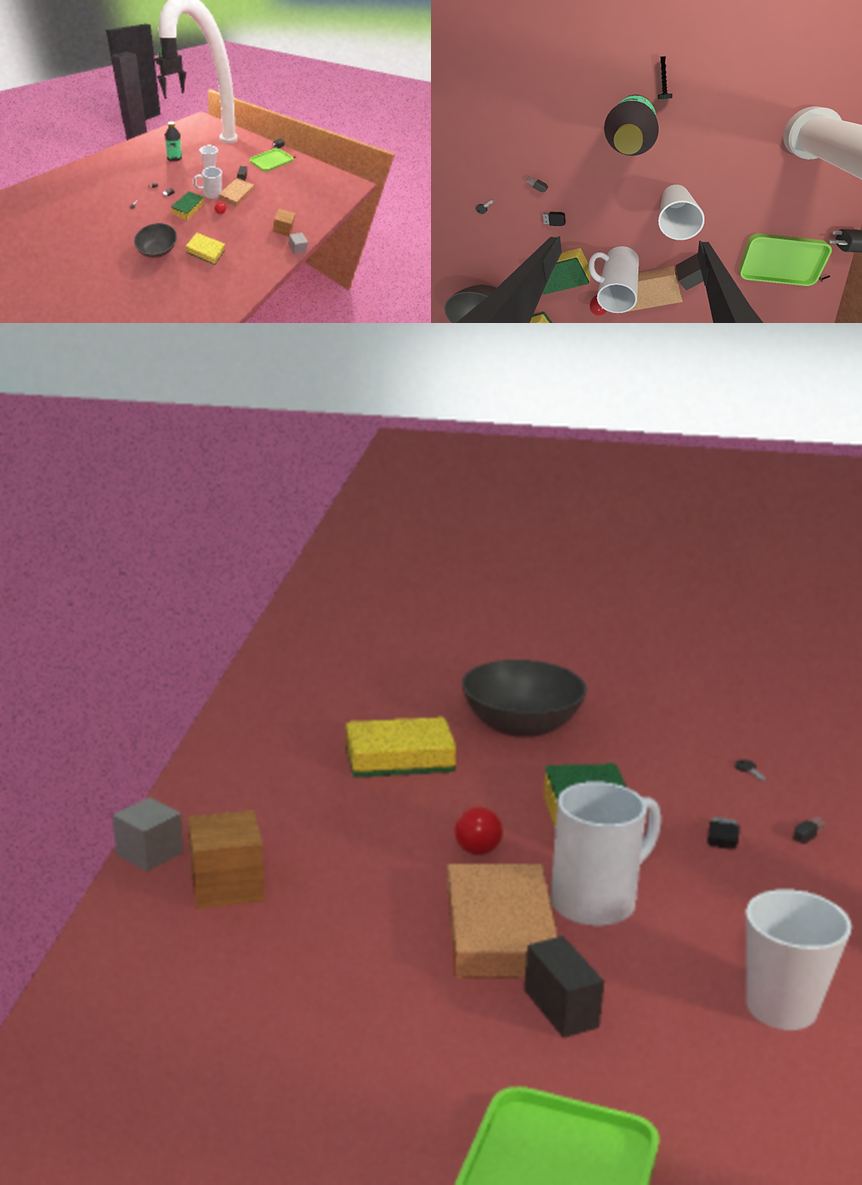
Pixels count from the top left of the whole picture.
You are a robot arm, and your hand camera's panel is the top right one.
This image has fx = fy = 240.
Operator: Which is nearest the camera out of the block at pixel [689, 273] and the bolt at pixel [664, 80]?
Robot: the bolt
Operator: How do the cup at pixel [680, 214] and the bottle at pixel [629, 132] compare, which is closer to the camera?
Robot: the bottle
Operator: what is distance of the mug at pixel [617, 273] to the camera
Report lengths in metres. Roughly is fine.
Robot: 0.43 m
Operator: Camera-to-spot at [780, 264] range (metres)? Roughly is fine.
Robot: 0.51 m
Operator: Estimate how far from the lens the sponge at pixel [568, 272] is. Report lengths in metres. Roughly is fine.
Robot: 0.48 m
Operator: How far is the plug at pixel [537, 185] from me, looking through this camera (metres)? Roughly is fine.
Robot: 0.44 m
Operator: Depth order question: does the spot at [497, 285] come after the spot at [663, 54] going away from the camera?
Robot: yes
